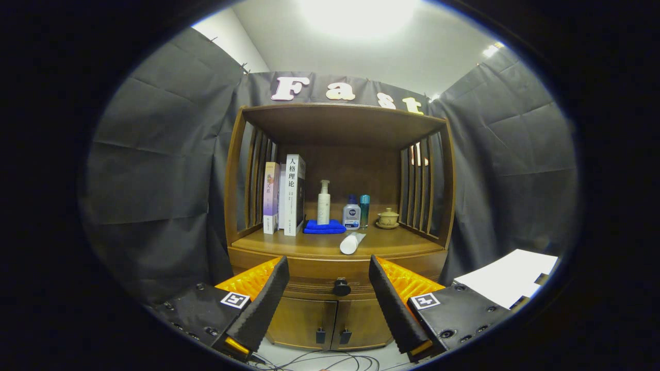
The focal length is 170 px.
What distance separates the point at x=396, y=224 from the camera? [cm]
Answer:
59.0
Compared with the point at x=290, y=312, is the point at x=416, y=163 closer to the camera? Yes or no?
Answer:
no
Tell me the distance from the camera to the point at x=223, y=247. [cm]
Answer:
73.8
farther from camera: the point at x=337, y=161 or the point at x=351, y=69?
Answer:
point at x=351, y=69
how far apart the point at x=351, y=69 and the point at x=416, y=163
[cm]
Answer:
153.3
From the camera, how far is the point at x=210, y=191? [cm]
Answer:
74.2
What distance separates the point at x=290, y=312 from the point at x=337, y=161? [cm]
Answer:
63.6
